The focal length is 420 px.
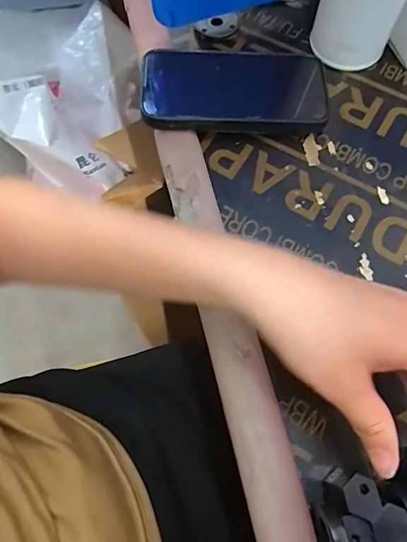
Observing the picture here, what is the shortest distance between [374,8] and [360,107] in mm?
71

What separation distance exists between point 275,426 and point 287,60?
0.294 metres

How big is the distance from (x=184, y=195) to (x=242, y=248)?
0.106m

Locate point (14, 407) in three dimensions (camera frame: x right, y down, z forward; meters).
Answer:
(-0.158, 0.115, 0.356)

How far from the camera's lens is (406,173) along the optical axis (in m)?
0.332

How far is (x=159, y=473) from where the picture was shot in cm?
42.5

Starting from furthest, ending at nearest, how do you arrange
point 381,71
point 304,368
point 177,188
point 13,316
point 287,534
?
point 13,316, point 381,71, point 177,188, point 287,534, point 304,368

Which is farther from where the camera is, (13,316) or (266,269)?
(13,316)

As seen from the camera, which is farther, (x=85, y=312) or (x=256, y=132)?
(x=85, y=312)

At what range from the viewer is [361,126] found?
1.150 ft

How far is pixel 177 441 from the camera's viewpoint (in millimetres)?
437

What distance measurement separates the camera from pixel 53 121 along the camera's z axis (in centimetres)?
73.8

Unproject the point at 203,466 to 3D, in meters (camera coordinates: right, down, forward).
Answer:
(0.000, 0.198, 0.429)

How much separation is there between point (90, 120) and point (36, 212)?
2.252ft

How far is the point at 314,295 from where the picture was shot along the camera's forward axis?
0.209m

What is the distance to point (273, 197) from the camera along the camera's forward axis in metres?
0.328

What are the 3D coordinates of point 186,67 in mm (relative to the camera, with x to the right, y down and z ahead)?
(-14, -165, 343)

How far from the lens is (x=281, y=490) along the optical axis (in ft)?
0.818

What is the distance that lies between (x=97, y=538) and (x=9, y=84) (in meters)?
0.672

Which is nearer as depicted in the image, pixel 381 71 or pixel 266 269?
pixel 266 269

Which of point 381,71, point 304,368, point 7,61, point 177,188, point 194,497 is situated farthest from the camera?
point 7,61

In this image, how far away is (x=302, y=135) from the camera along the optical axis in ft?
1.129

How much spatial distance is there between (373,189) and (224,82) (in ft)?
0.475
